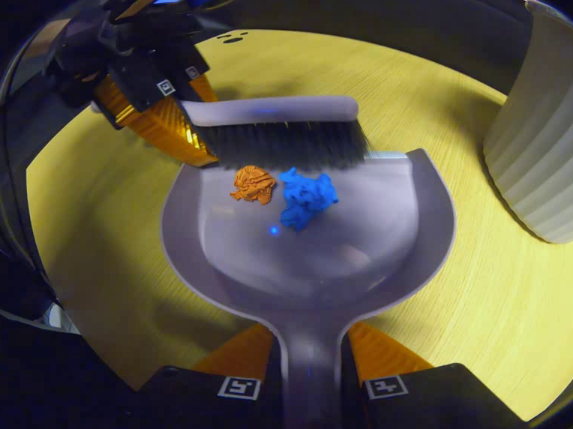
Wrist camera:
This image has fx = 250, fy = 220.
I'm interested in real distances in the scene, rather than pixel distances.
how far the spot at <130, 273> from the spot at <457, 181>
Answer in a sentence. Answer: The actual distance between the spot at <130, 273> and the spot at <457, 181> is close to 12.1 in.
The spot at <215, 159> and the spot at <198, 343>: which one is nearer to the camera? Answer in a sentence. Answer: Comparing how far the spot at <215, 159> and the spot at <198, 343> are from the camera, the nearer is the spot at <198, 343>.
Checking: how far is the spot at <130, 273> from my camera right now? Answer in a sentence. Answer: By my estimate, the spot at <130, 273> is 6.9 in from the camera.
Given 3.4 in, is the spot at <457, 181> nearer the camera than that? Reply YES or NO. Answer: NO.
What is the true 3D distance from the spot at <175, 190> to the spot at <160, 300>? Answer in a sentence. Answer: The distance from the spot at <175, 190> to the spot at <160, 300> is 3.9 in.
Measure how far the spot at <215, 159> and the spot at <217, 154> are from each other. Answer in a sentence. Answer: The 3D distance between the spot at <215, 159> and the spot at <217, 154> comes to 0.2 in.
